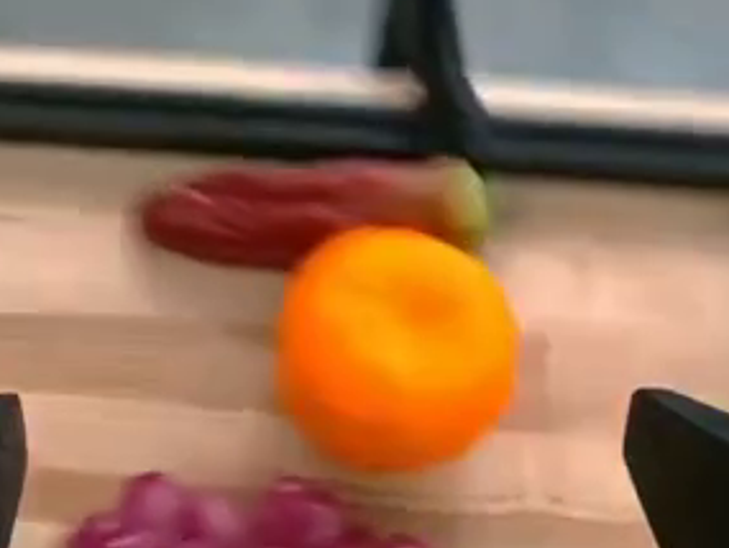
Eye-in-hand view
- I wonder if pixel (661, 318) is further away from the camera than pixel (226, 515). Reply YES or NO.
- YES.
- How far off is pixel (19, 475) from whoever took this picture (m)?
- 0.099 m.
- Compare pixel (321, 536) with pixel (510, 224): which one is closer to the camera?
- Pixel (321, 536).
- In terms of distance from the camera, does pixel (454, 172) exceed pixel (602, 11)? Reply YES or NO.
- NO.
